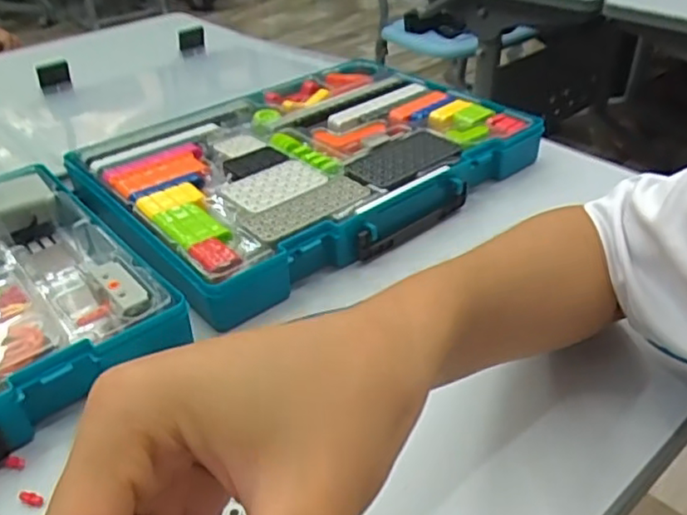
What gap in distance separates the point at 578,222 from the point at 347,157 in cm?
23.2

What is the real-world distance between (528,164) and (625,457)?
32.0 cm

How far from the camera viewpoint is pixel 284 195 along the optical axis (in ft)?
1.578

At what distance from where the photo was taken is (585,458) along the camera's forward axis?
0.337 metres

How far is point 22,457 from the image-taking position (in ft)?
1.126

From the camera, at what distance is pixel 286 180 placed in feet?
1.630

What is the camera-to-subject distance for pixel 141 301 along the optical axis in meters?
0.384

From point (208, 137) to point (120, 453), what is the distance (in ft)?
1.505

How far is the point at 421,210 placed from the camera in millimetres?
501

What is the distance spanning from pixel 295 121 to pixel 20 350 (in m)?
0.324

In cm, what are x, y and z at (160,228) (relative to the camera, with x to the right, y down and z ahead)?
(-13.2, -2.1, 45.0)

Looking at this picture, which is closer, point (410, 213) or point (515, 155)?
point (410, 213)

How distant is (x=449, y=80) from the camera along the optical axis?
248.4cm

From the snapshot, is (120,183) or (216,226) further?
(120,183)

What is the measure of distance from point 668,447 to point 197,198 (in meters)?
0.356

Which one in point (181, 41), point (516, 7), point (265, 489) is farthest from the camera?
point (516, 7)

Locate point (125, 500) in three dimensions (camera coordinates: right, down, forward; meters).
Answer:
(-0.050, 0.055, 0.141)

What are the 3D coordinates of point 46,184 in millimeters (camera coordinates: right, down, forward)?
(-244, -60, 511)

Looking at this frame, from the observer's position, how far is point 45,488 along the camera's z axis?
0.327 metres

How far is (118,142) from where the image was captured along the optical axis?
0.556 m

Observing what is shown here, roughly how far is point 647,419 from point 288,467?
0.917 ft

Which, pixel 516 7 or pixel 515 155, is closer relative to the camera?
pixel 515 155

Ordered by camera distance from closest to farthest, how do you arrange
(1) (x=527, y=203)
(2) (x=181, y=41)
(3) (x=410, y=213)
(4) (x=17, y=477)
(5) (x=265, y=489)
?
(5) (x=265, y=489)
(4) (x=17, y=477)
(3) (x=410, y=213)
(1) (x=527, y=203)
(2) (x=181, y=41)
